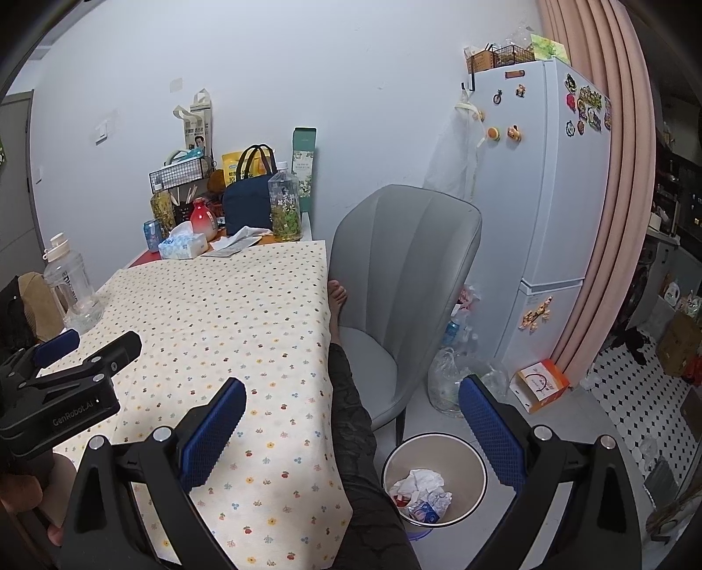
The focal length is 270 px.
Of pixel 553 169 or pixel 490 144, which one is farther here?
pixel 490 144

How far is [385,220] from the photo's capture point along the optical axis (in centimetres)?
75.6

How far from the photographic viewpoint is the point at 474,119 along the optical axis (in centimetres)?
88.9

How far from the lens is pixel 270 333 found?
414 millimetres

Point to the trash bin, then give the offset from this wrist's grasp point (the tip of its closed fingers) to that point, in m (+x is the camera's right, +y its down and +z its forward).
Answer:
(435,478), offset (0.245, 0.482, 0.503)

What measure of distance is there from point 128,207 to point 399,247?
4.272ft

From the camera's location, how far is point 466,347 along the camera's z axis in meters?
1.18

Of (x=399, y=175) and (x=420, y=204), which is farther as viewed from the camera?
(x=399, y=175)

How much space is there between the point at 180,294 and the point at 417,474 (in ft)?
2.59

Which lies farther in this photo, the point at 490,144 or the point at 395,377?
the point at 490,144

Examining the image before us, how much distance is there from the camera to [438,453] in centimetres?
60.6

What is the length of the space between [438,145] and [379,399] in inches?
42.94

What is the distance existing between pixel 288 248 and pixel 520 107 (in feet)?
3.19

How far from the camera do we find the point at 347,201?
115.3 cm

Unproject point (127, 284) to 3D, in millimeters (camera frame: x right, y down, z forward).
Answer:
(-636, -45, 570)

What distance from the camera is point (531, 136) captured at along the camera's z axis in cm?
64.8

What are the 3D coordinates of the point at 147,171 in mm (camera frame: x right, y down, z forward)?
(-948, -604, 879)

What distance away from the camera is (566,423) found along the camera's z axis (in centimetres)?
89.5
